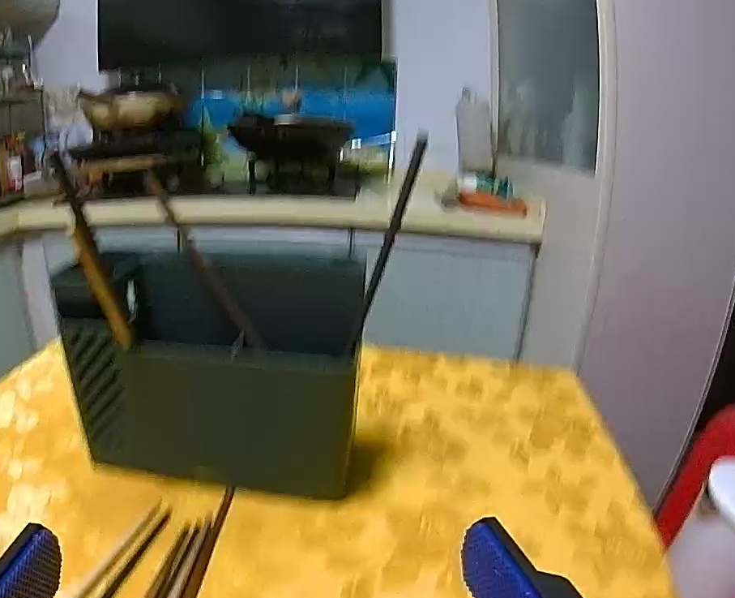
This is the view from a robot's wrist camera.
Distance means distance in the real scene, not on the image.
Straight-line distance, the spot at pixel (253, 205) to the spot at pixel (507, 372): 646 millimetres.
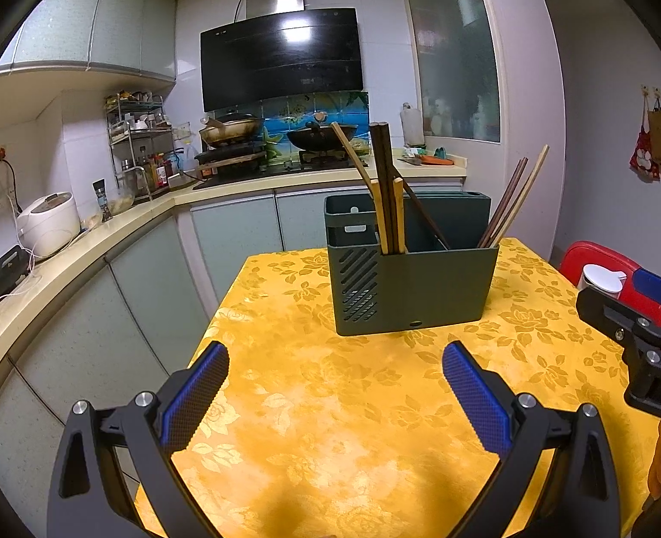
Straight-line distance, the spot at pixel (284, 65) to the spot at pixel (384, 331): 1357 millimetres.
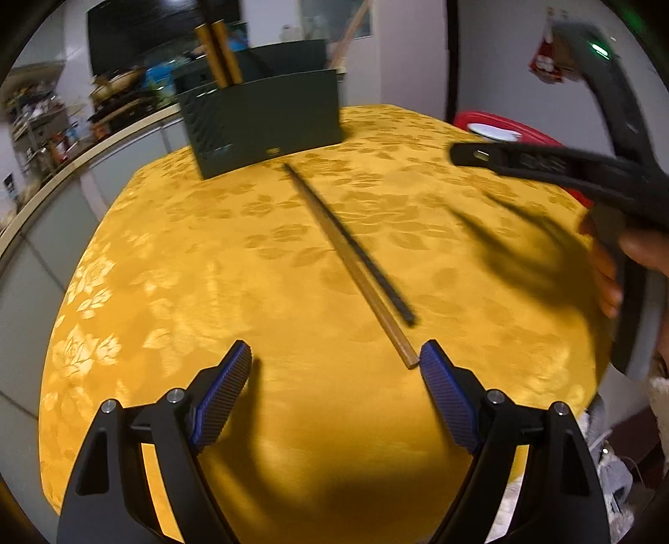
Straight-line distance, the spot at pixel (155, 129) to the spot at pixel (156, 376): 1011 millimetres.
